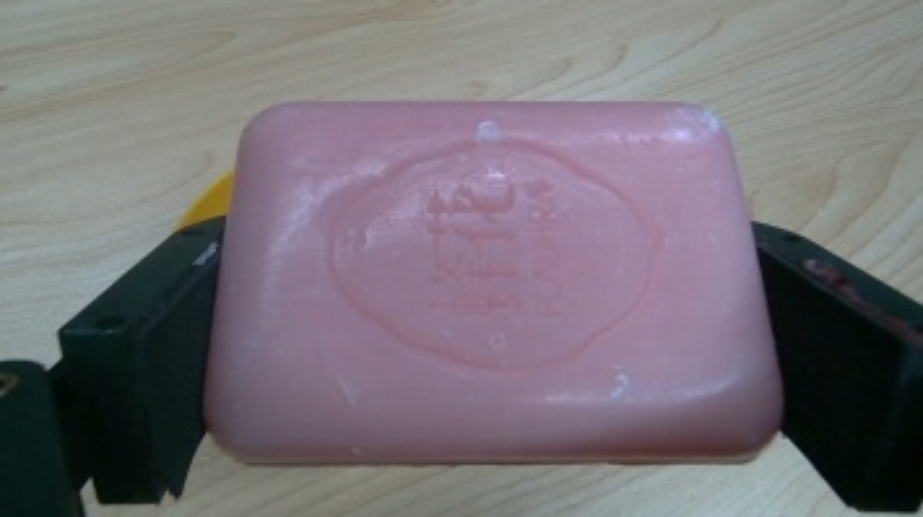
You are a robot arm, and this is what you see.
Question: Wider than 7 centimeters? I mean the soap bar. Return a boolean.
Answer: false

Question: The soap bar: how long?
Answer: 7.5 centimeters

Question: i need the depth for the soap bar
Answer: 7.6 centimeters

